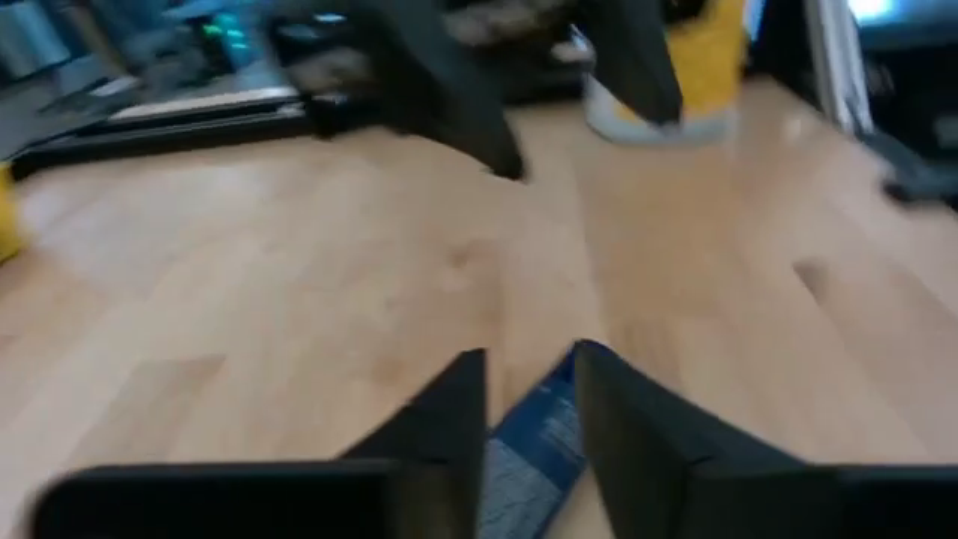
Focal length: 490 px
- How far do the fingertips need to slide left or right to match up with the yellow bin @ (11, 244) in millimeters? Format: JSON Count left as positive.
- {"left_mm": 356}
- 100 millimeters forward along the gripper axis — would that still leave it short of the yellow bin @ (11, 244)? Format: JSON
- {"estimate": true}
